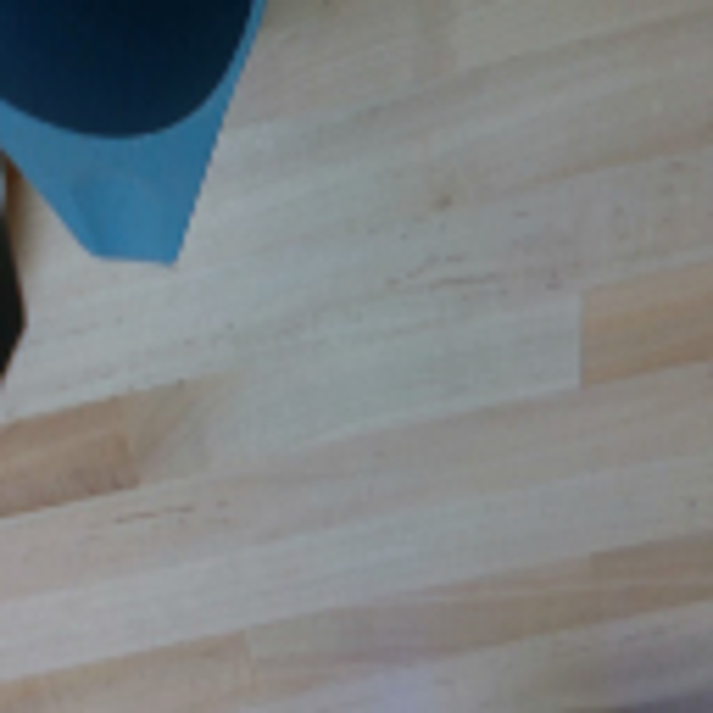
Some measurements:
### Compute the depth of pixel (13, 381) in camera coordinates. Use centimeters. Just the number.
26.7

